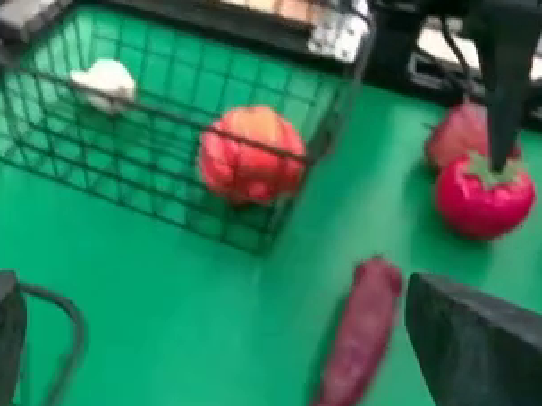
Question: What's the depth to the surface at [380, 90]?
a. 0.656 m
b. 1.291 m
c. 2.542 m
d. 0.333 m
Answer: a.

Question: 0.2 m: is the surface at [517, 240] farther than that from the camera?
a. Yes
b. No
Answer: a.

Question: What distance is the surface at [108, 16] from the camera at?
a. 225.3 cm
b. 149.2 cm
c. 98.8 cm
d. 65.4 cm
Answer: d.

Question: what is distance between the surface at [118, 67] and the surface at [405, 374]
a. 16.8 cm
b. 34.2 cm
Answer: b.

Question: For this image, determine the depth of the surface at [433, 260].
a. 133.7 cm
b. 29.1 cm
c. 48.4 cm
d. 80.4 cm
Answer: c.

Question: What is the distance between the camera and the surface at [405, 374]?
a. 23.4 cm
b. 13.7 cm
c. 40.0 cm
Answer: c.

